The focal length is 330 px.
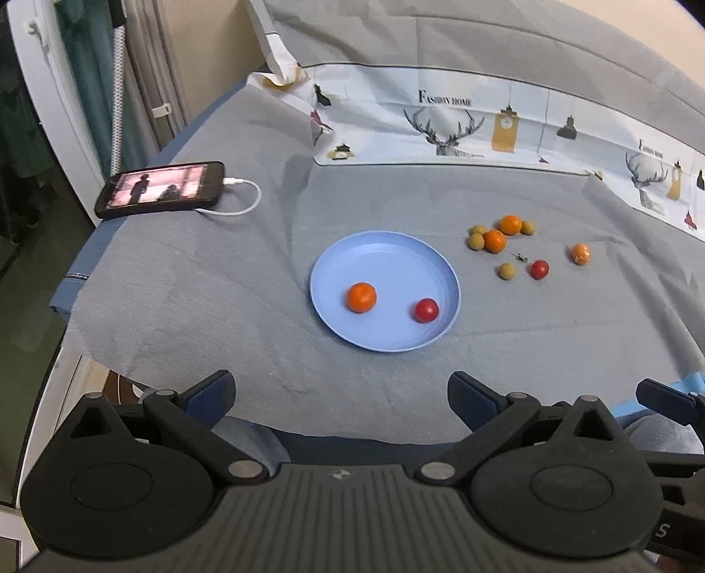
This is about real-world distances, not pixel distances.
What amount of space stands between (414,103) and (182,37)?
74.7 centimetres

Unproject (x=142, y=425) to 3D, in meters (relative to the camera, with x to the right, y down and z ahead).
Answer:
(-0.061, 0.040, 0.080)

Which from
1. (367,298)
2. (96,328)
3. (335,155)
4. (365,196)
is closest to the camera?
(96,328)

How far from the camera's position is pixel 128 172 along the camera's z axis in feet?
1.092

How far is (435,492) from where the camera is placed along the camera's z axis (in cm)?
5.3

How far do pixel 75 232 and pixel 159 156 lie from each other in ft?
2.661

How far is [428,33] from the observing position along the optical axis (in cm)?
51.0

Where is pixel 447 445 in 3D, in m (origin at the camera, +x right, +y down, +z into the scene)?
(0.115, 0.168, 0.326)

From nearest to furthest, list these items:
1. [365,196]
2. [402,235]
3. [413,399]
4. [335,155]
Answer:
[413,399] < [402,235] < [365,196] < [335,155]

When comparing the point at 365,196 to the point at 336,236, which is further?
the point at 365,196

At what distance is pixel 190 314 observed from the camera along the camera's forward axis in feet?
0.926

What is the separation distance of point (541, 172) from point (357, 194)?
421 mm

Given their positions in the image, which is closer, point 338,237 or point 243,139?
point 243,139

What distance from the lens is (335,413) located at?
1.110 feet

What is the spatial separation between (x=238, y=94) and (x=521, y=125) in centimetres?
61.7

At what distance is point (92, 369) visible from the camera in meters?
0.821

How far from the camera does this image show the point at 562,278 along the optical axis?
459 millimetres

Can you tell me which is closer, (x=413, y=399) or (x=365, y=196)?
(x=413, y=399)

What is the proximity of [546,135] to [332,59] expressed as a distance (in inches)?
20.76

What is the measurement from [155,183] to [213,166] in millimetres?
73

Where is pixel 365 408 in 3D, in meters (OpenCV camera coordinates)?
(0.023, 0.126, 0.350)

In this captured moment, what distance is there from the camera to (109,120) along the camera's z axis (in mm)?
635

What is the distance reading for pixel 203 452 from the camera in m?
0.064
